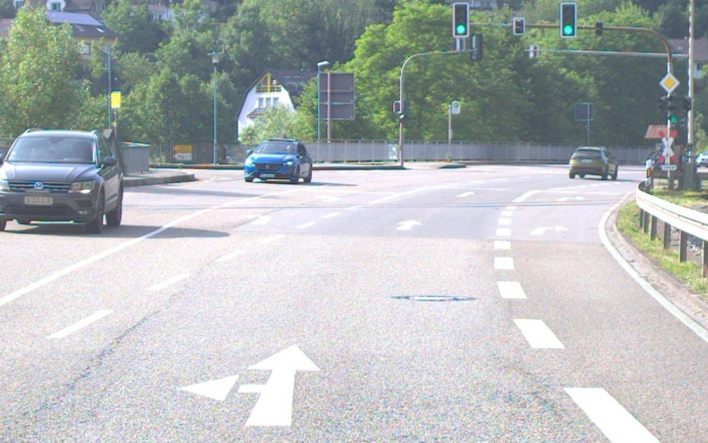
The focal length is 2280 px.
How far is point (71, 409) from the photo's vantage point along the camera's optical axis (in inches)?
522

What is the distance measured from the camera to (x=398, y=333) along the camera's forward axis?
750 inches

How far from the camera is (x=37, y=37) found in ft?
213

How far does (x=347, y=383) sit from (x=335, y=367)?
3.63ft

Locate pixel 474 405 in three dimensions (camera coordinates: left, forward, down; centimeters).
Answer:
(-73, 1383, 110)

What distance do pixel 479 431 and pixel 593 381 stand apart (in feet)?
9.93

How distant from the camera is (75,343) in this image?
17.5m

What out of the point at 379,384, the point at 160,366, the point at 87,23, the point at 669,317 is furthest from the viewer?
the point at 87,23

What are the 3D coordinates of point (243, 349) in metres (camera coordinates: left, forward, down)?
(0.84, 17.31, 0.97)

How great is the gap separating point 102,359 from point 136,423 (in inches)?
147

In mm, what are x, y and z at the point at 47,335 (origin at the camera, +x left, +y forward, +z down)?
(2446, 18189, 906)

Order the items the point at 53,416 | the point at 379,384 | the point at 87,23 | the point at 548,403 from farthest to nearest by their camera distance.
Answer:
1. the point at 87,23
2. the point at 379,384
3. the point at 548,403
4. the point at 53,416

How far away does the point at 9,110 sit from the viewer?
209 ft

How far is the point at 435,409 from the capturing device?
13494 mm

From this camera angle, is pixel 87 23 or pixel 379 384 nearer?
pixel 379 384

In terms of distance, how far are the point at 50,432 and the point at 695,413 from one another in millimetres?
3890

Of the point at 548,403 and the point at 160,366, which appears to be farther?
the point at 160,366

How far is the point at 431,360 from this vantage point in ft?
54.6

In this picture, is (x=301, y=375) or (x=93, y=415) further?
(x=301, y=375)

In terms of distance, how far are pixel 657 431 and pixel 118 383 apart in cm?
378

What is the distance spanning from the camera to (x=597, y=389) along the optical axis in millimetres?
14865

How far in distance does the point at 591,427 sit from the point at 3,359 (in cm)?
522

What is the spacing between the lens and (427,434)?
12.3 metres
